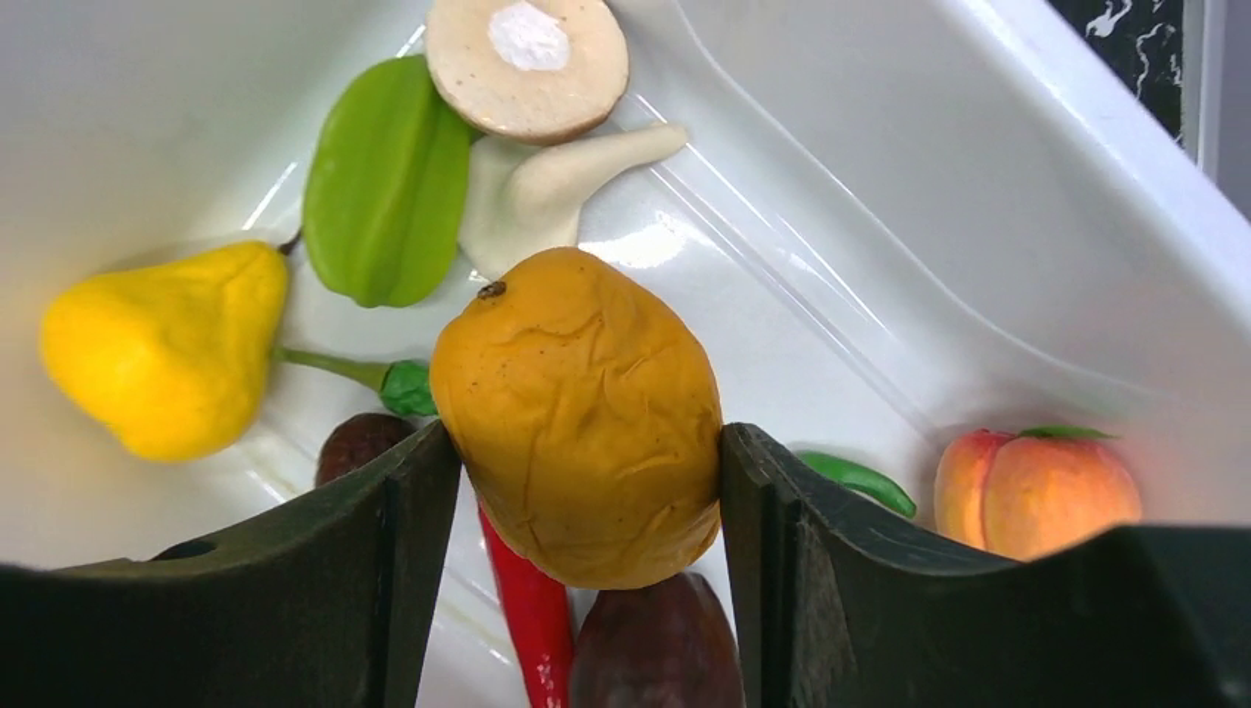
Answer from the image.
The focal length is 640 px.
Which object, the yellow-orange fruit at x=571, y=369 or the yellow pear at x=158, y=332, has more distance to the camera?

the yellow pear

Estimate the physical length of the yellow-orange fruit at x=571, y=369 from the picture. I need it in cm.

7.9 centimetres

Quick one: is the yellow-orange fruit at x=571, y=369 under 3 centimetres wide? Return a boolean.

false

